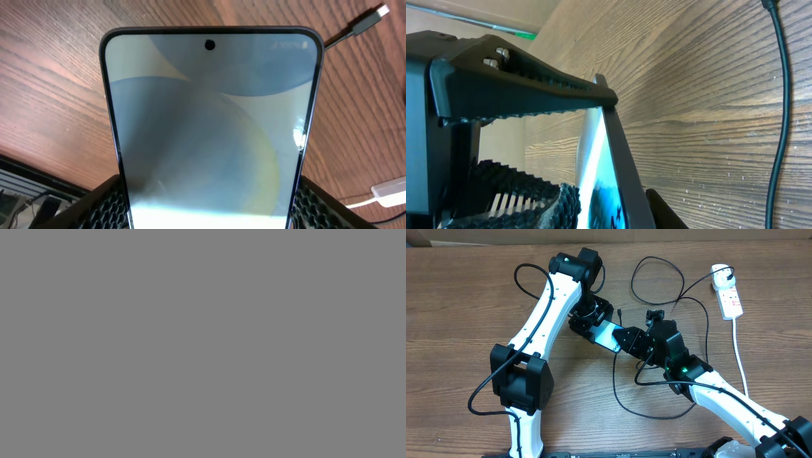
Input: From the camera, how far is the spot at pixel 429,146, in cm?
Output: 9.0
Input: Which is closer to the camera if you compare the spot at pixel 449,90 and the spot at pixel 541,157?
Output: spot at pixel 449,90
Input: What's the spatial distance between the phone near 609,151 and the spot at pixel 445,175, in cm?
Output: 8.0
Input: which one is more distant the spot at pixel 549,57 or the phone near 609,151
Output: spot at pixel 549,57
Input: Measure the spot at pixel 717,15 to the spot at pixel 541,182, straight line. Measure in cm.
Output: 22.4
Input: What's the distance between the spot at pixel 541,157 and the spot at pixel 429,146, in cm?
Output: 61.0
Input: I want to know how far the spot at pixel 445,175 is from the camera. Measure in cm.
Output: 10.9
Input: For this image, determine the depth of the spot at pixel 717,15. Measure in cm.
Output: 23.2
